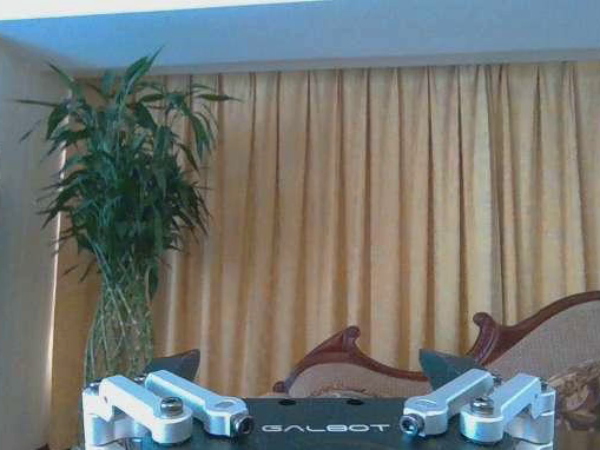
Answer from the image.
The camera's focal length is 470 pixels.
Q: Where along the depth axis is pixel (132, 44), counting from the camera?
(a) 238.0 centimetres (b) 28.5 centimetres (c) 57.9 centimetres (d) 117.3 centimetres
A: a
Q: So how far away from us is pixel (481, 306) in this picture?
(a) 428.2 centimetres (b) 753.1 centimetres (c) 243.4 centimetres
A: c
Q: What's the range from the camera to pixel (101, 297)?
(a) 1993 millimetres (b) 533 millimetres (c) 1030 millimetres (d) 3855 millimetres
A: a
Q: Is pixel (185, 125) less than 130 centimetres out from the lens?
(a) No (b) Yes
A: a
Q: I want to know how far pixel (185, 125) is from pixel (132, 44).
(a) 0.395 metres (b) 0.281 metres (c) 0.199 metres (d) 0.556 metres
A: d
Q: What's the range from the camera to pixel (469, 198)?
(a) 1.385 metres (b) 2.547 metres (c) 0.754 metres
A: b
